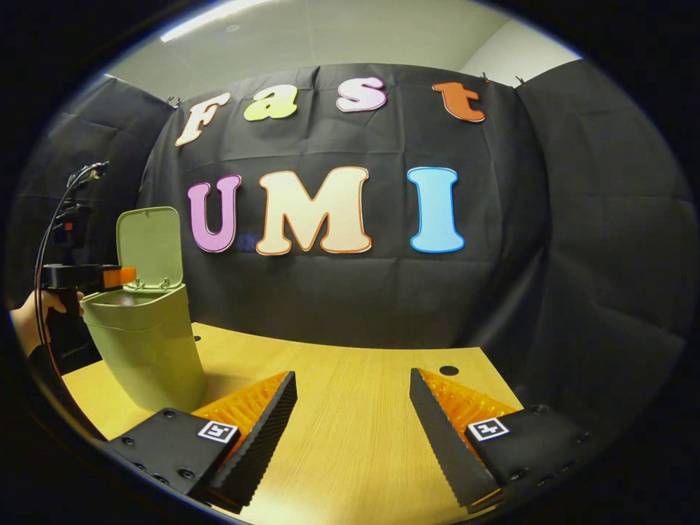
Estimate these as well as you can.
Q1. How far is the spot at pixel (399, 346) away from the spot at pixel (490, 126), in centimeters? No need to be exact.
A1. 99 centimeters.

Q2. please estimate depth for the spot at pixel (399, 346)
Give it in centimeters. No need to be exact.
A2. 70 centimeters.

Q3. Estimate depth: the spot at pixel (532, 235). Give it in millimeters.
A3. 625 millimeters.

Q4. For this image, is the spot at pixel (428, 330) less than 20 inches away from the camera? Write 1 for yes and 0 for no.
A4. 0

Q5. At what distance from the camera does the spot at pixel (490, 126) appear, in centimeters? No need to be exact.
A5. 62 centimeters.

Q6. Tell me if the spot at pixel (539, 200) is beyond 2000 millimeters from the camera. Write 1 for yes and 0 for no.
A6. 0

